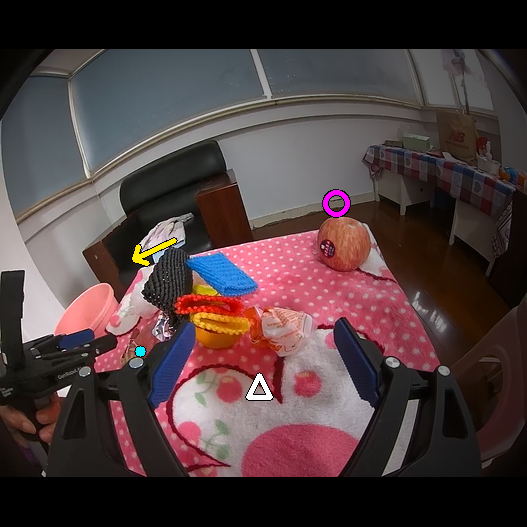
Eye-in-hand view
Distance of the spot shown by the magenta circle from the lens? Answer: About 1.640 m
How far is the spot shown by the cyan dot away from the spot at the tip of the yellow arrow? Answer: About 0.870 m
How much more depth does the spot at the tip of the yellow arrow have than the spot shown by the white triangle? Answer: About 0.719 m
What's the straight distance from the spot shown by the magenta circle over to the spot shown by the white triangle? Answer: About 1.726 m
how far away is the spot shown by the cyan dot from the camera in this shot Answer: About 0.212 m
